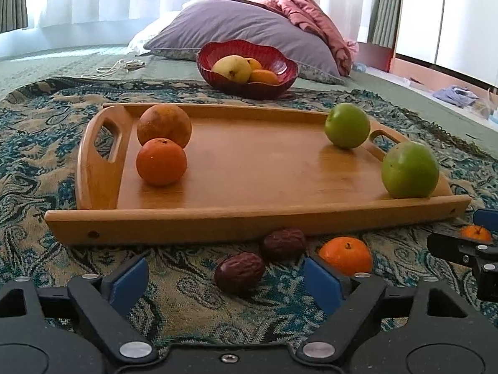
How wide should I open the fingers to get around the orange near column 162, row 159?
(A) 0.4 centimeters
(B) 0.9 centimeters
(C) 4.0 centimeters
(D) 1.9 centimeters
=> (C) 4.0 centimeters
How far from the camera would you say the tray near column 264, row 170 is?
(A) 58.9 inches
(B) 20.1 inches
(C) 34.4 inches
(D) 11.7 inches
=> (D) 11.7 inches
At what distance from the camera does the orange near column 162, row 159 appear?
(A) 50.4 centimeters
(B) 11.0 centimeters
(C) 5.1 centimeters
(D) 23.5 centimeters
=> (D) 23.5 centimeters
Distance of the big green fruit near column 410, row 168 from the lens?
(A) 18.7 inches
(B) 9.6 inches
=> (B) 9.6 inches
